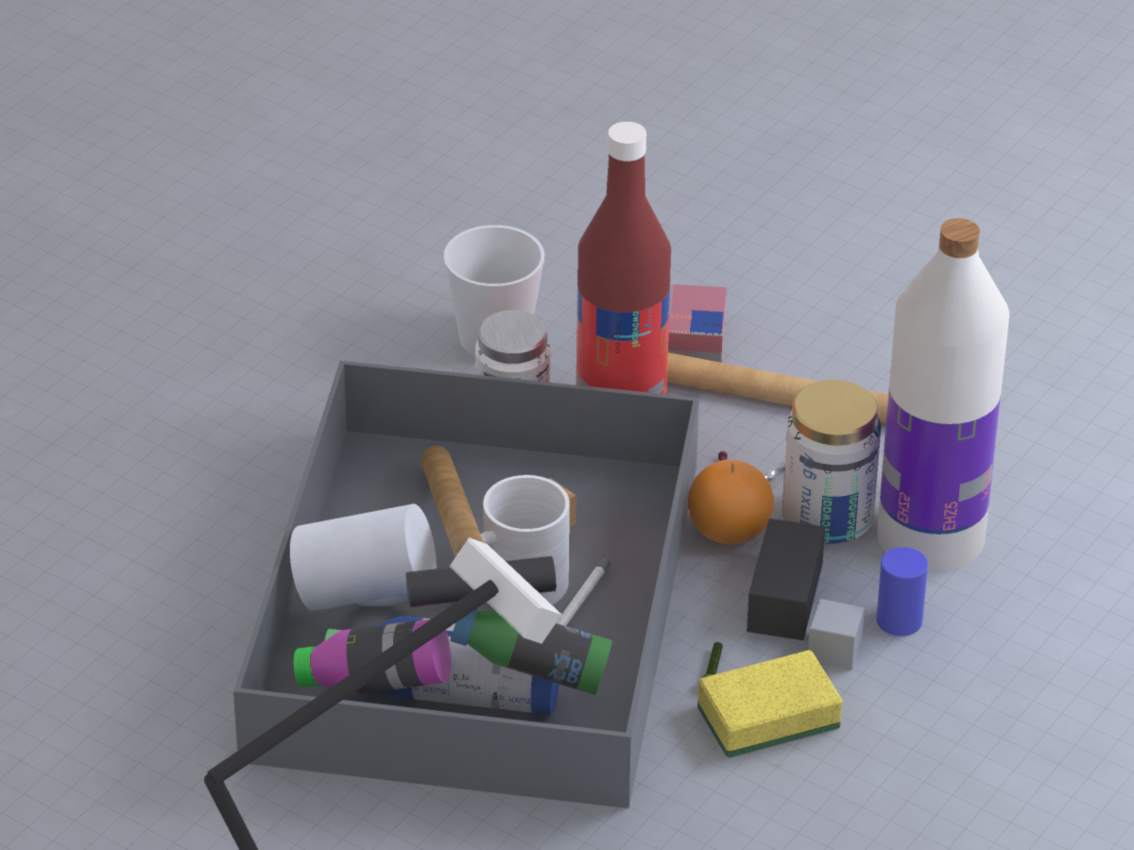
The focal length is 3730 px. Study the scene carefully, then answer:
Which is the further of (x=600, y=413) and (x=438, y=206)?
(x=438, y=206)

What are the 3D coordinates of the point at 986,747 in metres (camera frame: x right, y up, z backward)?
(0.321, -0.247, -2.850)

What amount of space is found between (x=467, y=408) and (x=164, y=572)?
292 mm

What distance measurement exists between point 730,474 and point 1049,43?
79.4 centimetres

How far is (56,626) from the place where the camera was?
2.94 metres

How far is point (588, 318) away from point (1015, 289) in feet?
1.50

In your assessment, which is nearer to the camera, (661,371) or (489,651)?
(489,651)

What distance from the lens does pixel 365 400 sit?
3.10 meters

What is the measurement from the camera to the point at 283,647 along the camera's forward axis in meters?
2.92

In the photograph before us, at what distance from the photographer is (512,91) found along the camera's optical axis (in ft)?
11.55

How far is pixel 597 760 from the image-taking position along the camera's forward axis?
277.0 cm

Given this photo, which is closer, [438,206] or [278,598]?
[278,598]

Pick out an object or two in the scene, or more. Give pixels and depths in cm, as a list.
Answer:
- bottle (367, 646): 279.7 cm

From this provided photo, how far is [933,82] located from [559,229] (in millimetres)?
426

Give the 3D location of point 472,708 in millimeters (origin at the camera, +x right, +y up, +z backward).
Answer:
(-73, -219, -2874)

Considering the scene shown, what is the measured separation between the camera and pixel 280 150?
135.54 inches

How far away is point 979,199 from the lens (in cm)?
339.4

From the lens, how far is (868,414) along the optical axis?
9.736ft
